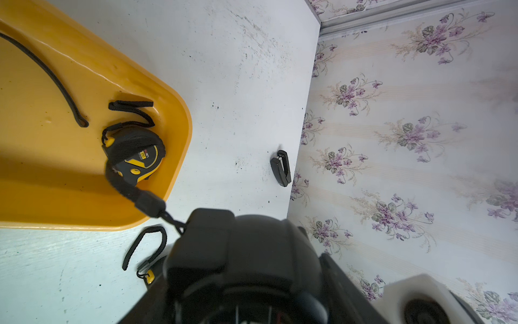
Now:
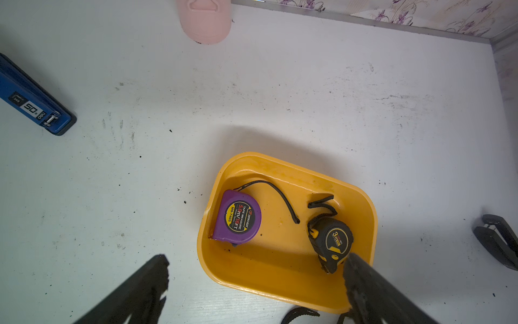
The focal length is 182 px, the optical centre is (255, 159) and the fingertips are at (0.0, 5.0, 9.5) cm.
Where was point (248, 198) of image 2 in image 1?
out of view
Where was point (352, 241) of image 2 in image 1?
[163, 156]
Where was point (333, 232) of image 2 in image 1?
[138, 143]
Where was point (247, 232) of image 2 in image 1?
out of view
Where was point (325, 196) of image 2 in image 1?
[140, 99]
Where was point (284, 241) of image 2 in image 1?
[53, 148]
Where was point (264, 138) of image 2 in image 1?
out of view
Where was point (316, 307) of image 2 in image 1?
[96, 228]
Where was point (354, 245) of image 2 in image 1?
[164, 159]
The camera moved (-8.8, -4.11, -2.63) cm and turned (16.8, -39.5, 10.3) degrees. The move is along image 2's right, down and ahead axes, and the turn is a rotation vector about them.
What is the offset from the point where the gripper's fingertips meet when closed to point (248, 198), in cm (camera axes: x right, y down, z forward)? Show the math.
Same point in image 1: out of view, so can't triangulate
Depth ≈ 27.4 cm
Right of the camera ≈ -1.2 cm
Down from the camera ≈ 5.4 cm
From the fingertips = (right, down, depth) − fingertips = (-1.2, 5.4, 27.4) − (0.0, 5.0, 9.5) = (-1.2, 0.4, 17.9) cm
If I closed now, would that point be between the fingertips? no
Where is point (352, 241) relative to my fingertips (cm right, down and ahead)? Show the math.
Same point in image 1: (163, 156)
Lens distortion: small
Without the rotation = (163, 156) rotated by (-16.8, 39.5, -10.3) degrees = (301, 215)
Parallax in x = 301 − 352 = -51 px
Pixels from centre = 301 − 255 = 46 px
Depth = (focal length × move right − pixels from centre × move ahead) / parallax = (182 × (-8.8) − 46 × (-2.63)) / (-51) = (-1601.6 − (-120.98)) / (-51) = -1480.62 / (-51) = 29.0 cm
Right of the camera ≈ 15.5 cm
Down from the camera ≈ 12.2 cm
From the fingertips = (right, down, depth) − fingertips = (15.5, 12.2, 29.0) − (0.0, 5.0, 9.5) = (15.5, 7.2, 19.5) cm
If I closed now, would that point be between the fingertips? no
